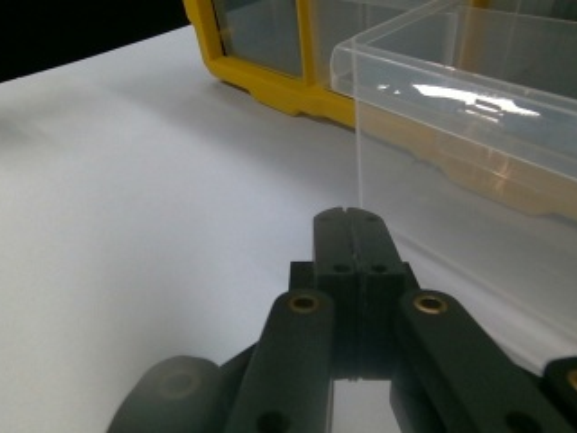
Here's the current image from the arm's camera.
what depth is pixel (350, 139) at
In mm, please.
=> Approx. 281 millimeters
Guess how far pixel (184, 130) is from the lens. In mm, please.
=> Approx. 320 millimeters
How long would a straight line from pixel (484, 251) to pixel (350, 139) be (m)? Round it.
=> Approx. 0.13 meters
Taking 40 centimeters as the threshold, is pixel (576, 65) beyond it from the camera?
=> No
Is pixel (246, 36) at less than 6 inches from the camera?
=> No
